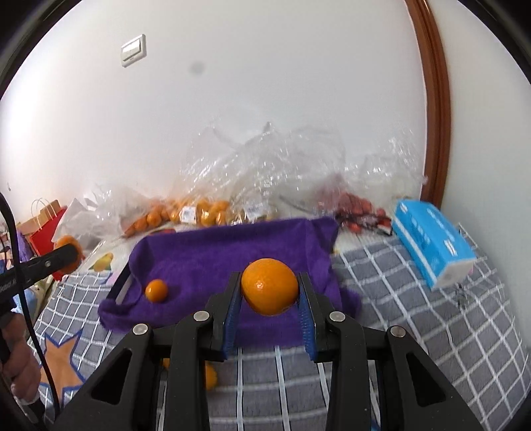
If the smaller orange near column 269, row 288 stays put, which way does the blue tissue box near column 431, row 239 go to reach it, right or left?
left

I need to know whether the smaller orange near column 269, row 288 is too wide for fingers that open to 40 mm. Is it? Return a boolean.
false

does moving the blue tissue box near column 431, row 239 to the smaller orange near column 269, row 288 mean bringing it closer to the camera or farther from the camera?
closer

